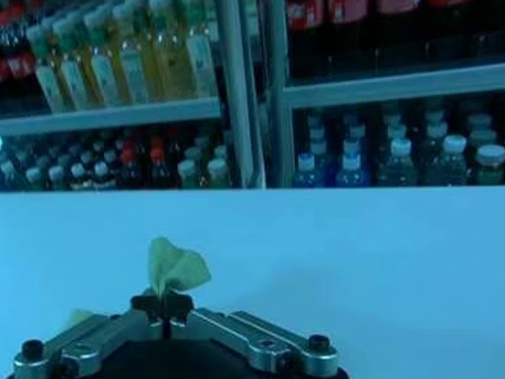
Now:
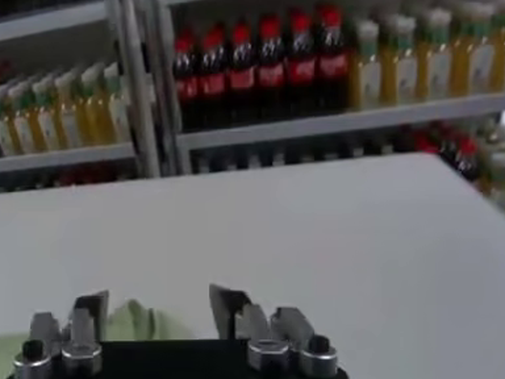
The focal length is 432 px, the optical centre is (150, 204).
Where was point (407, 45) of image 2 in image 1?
out of view
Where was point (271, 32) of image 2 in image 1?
out of view
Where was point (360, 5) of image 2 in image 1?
out of view
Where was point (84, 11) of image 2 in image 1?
out of view
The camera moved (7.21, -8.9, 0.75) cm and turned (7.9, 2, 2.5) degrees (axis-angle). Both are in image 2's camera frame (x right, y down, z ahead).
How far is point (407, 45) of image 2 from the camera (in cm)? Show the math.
In image 1: out of view, so can't triangulate
Depth ≈ 95.7 cm
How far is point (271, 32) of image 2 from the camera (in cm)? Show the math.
In image 1: out of view, so can't triangulate
Depth ≈ 102.4 cm
